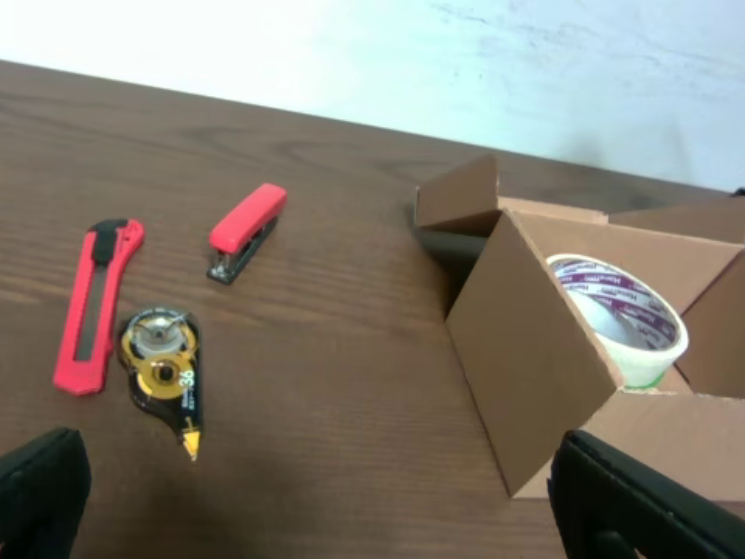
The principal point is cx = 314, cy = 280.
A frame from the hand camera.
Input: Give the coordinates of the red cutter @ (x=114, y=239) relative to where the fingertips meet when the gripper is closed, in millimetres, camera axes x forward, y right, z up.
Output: (247, -136, 62)
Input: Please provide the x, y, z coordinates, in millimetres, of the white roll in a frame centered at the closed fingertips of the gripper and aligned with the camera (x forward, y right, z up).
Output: (219, 201, 9)
